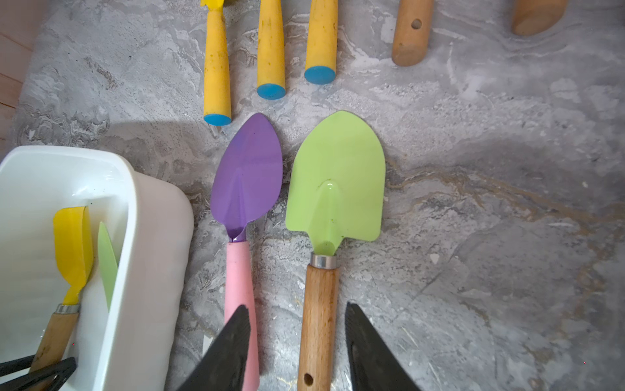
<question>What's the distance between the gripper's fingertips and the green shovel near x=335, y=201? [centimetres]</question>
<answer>It's 8.1 centimetres.</answer>
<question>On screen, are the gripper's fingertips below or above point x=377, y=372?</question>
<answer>In the frame, the gripper's fingertips are above point x=377, y=372.</answer>
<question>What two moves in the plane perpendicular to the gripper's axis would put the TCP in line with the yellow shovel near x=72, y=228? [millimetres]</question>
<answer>Move 260 millimetres left and 57 millimetres down.</answer>
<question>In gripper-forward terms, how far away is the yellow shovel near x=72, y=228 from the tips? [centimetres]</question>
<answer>Around 14.0 centimetres to go.</answer>
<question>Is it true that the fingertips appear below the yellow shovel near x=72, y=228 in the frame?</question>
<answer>Yes.</answer>
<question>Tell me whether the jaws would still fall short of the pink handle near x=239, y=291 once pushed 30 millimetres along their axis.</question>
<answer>yes</answer>
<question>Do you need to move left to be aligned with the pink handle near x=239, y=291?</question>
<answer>yes</answer>
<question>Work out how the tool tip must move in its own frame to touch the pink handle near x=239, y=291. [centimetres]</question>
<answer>Go 4.5 centimetres left, 4.4 centimetres down and 5.1 centimetres forward.</answer>
